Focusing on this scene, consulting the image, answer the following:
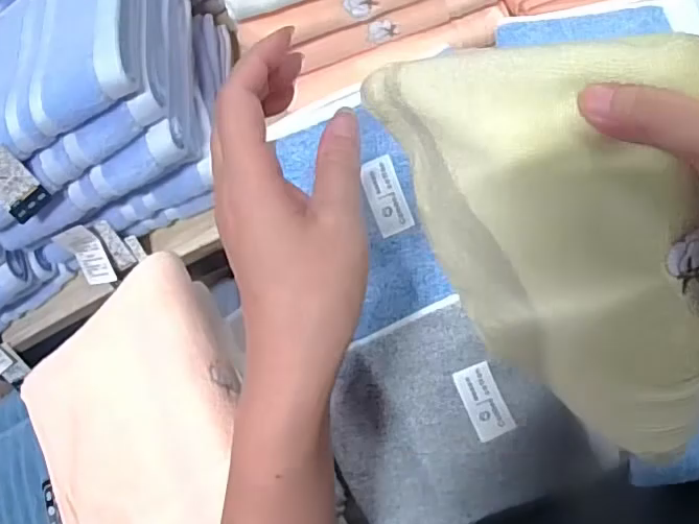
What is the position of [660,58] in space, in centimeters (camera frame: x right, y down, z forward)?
(10.2, -7.2, 19.5)

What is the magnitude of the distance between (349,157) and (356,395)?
0.221 metres

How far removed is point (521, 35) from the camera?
444 mm

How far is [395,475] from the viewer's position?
1.355 feet

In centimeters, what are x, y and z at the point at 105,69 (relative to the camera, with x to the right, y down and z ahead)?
(-15.7, -11.3, 36.2)

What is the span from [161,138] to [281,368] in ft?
0.766

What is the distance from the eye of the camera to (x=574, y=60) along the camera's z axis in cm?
21.6

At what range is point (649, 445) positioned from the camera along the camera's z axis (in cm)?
24.7

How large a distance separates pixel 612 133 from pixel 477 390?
0.817 feet

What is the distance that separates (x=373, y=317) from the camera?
45.0cm

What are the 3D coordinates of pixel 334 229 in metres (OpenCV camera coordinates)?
(-0.006, -0.012, 0.243)

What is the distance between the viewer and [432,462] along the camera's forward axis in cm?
40.8

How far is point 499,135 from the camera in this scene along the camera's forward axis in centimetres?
24.2

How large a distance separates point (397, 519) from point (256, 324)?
222 millimetres

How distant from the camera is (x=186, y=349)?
384 millimetres

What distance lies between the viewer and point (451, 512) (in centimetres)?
39.4
